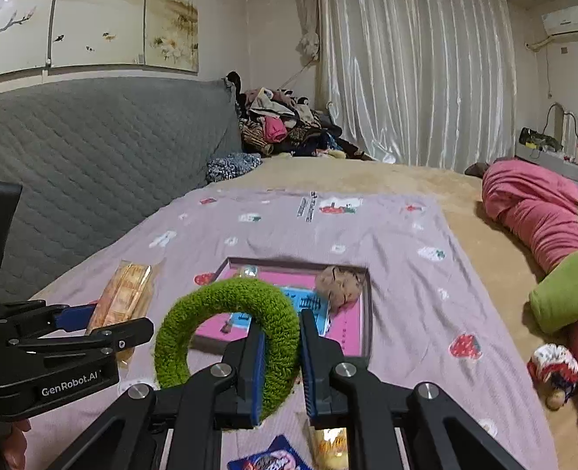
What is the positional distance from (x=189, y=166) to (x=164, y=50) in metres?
0.809

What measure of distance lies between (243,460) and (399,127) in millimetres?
2699

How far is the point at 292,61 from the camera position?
2.371 meters

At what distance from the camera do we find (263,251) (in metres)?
0.640

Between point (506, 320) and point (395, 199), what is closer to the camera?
point (506, 320)

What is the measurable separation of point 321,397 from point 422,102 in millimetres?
2840

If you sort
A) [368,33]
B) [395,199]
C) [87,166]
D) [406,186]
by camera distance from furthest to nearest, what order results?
[368,33] > [406,186] > [395,199] > [87,166]

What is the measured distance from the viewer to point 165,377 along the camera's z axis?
0.108 meters

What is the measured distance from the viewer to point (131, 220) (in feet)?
2.878

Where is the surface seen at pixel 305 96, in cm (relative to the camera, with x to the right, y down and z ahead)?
(16.7, -141.8, 249.6)

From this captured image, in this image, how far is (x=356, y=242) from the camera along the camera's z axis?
664 mm

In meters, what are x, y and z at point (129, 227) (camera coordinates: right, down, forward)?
(-0.580, -0.032, 0.862)

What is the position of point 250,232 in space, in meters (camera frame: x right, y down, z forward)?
(-0.106, -0.007, 0.735)

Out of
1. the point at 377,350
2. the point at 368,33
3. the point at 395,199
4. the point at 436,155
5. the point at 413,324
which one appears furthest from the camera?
the point at 436,155

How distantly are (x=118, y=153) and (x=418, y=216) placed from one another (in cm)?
106.3

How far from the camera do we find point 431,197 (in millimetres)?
977

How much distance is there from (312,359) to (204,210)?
876 mm

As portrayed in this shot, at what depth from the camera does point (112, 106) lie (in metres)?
0.768

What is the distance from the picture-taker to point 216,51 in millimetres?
1788

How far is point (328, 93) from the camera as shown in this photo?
235.8cm

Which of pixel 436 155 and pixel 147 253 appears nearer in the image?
pixel 147 253

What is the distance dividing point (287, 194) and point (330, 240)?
386mm
